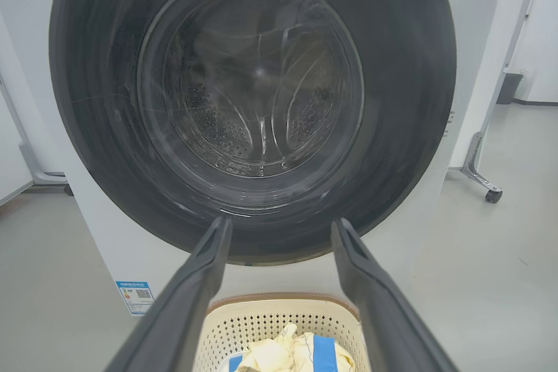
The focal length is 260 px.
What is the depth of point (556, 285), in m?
0.656
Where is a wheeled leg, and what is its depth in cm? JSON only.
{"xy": [481, 182], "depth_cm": 105.2}
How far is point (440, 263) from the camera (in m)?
0.744
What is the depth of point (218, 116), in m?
0.402
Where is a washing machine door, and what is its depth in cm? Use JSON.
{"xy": [97, 134], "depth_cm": 33.8}
